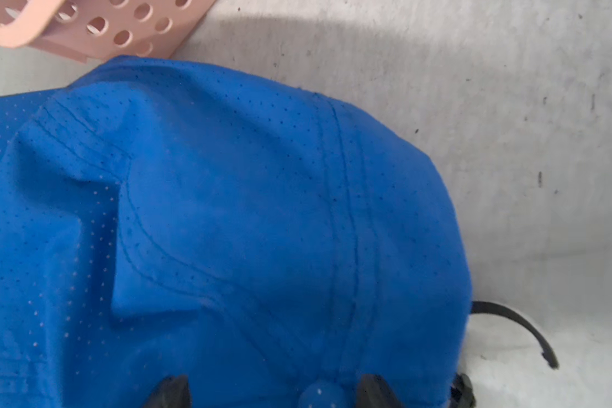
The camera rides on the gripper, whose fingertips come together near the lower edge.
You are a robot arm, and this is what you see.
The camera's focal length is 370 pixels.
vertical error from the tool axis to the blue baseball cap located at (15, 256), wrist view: up 20 mm
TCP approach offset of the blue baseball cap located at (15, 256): 27 mm
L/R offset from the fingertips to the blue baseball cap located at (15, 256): left 77 mm
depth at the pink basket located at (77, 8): 138 mm
